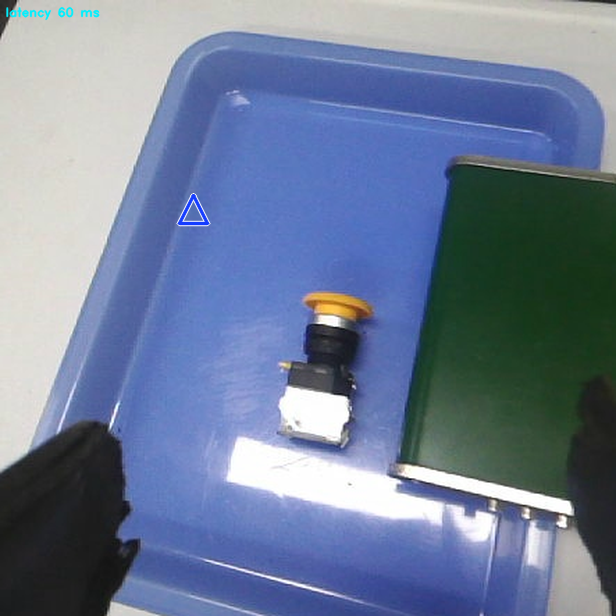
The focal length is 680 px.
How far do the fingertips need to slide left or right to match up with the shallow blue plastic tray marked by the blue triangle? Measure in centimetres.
left 8.8
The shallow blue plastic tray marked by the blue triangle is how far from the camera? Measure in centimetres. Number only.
41.8
